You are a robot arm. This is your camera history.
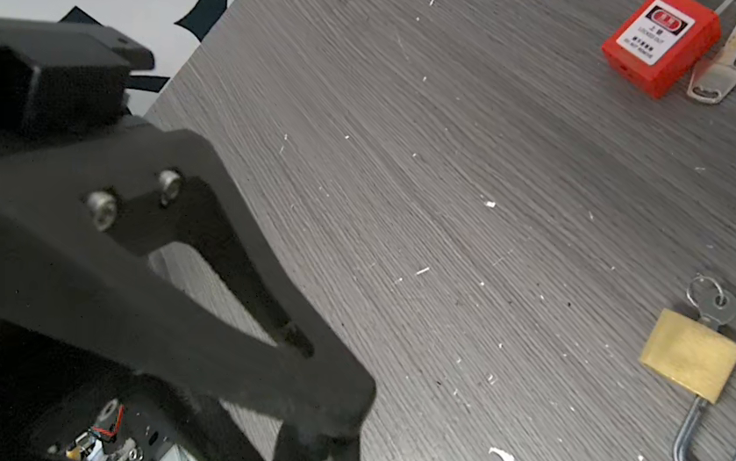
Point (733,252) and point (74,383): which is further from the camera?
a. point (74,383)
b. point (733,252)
b
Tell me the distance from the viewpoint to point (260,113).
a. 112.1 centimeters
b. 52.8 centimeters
b
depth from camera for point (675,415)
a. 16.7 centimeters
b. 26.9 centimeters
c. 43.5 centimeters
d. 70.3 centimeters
b
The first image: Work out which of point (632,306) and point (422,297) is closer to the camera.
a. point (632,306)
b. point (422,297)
a
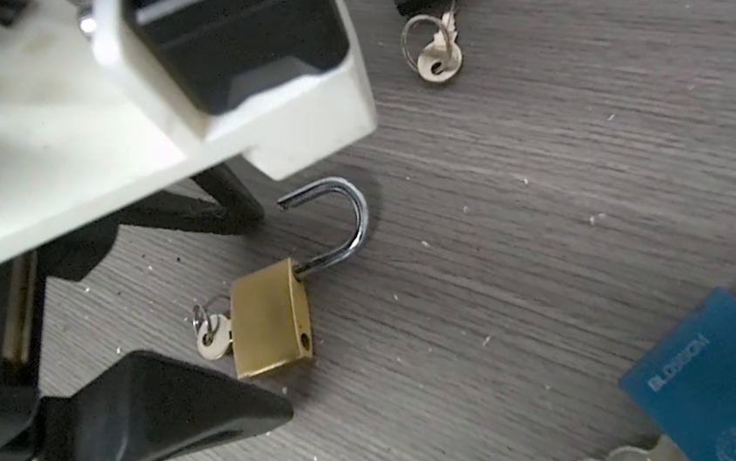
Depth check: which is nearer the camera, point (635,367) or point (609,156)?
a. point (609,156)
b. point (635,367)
b
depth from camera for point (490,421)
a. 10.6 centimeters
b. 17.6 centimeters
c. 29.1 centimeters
b
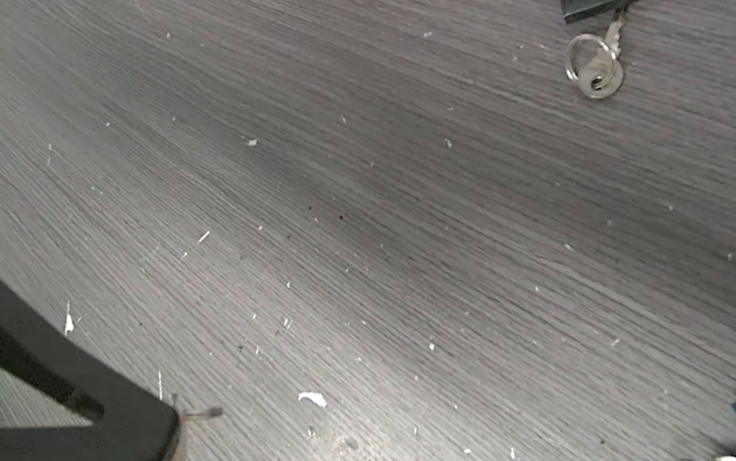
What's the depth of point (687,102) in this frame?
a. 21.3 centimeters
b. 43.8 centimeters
a
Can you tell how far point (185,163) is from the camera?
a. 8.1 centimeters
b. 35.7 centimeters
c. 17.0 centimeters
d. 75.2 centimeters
b
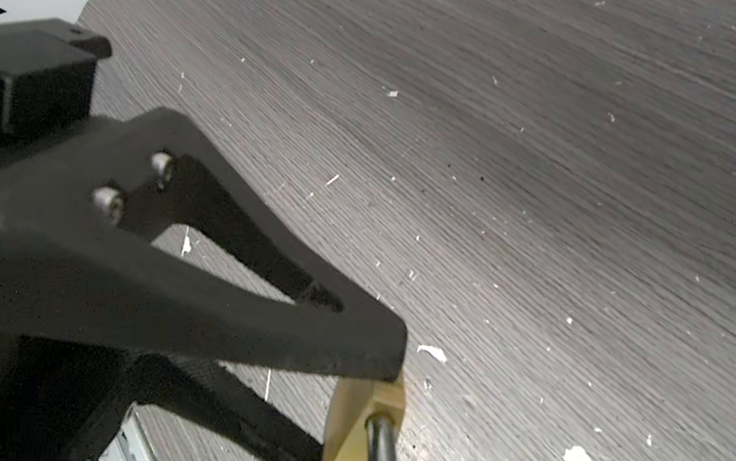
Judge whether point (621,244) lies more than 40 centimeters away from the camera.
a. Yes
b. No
b
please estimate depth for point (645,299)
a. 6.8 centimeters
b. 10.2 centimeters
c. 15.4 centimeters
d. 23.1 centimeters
d
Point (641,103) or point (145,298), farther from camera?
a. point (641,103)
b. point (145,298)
a
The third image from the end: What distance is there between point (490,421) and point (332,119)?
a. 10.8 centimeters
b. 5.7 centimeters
a
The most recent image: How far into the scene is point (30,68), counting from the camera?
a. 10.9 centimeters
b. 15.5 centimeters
a
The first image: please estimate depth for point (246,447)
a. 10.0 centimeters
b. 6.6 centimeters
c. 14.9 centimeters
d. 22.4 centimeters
c
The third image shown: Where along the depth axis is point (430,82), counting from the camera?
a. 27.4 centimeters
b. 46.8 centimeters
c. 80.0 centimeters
a
